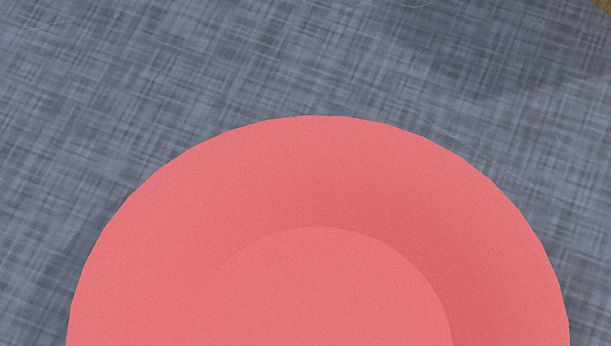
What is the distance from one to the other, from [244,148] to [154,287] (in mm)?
51

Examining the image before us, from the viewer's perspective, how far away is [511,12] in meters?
0.41

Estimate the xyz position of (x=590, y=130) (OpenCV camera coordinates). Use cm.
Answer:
(9.3, -1.4, 38.4)

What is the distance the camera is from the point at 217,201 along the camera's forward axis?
1.183 ft

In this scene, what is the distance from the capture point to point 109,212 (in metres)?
0.37

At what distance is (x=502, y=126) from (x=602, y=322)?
72mm

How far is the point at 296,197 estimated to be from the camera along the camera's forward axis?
36.4 centimetres

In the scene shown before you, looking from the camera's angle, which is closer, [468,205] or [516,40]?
[468,205]

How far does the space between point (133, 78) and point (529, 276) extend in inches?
5.80

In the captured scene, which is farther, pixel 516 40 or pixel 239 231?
pixel 516 40

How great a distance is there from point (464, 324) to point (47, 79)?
16.2 cm

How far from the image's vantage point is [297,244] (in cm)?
36.2

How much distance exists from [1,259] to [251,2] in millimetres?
123

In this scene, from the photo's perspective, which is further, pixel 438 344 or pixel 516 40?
pixel 516 40

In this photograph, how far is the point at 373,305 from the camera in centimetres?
35.3

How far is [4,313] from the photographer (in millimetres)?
357

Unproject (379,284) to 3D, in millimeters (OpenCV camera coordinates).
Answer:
(22, 34, 356)

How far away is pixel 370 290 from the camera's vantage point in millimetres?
355

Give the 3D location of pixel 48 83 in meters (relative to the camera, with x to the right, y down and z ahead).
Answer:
(-0.086, -0.030, 0.394)

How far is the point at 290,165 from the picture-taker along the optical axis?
1.195 feet
